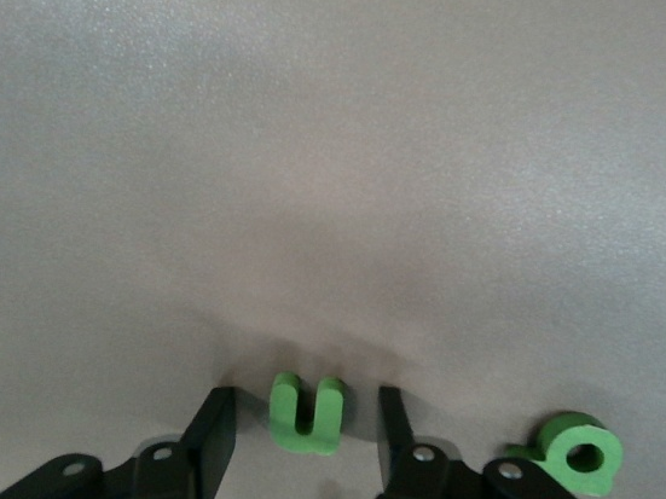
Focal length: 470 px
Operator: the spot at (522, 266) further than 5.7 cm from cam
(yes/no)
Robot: Yes
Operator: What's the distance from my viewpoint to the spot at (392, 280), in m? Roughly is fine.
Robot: 0.15
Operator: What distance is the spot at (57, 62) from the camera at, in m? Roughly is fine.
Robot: 0.13
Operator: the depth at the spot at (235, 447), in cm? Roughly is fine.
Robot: 16
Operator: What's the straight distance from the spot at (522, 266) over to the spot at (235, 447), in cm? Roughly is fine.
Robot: 11
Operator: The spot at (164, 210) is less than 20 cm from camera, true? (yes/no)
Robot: Yes
